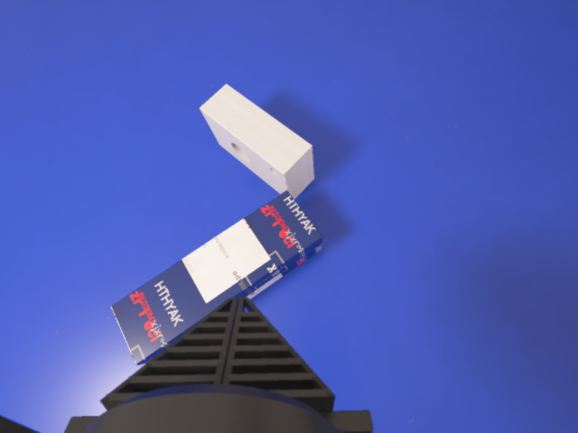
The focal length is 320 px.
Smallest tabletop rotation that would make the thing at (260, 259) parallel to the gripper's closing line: 33 deg
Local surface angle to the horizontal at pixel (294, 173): 90 deg
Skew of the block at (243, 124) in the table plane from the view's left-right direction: 43 deg
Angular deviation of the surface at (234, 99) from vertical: 90 deg
